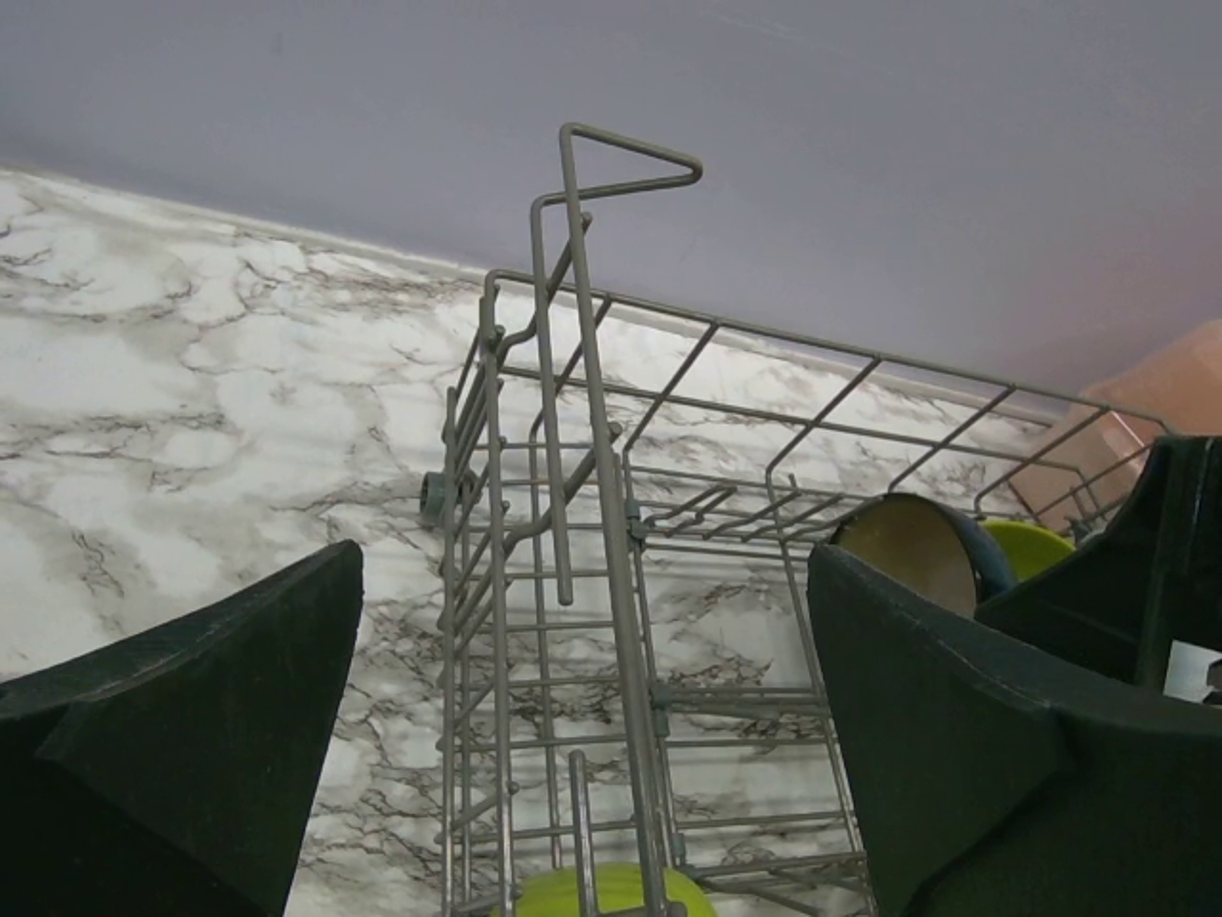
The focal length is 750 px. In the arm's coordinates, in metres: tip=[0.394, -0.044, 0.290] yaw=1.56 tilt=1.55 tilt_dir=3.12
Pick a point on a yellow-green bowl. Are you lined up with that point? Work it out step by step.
Yellow-green bowl: pixel (1033, 549)
Spot straight below the gripper: (386, 846)
Error right in the image ≈ 0.339 m
Error up in the image ≈ 0.167 m
Image right, in the arm's axes = (cos(yaw), sin(yaw)) = (cos(1.56), sin(1.56)) = (0.011, 1.000)
Image up, in the arm's axes = (-sin(yaw), cos(yaw)) = (-1.000, 0.011)
Move = error right × image right + error up × image up = 0.339 × (0.011, 1.000) + 0.167 × (-1.000, 0.011) = (-0.163, 0.341) m
New position = tip + move = (0.394, -0.044) + (-0.163, 0.341) = (0.231, 0.297) m
Distance to move = √((-0.163)² + 0.341²) = 0.378 m
Lined up (within 0.02 m)? 0.378 ≥ 0.02, so no
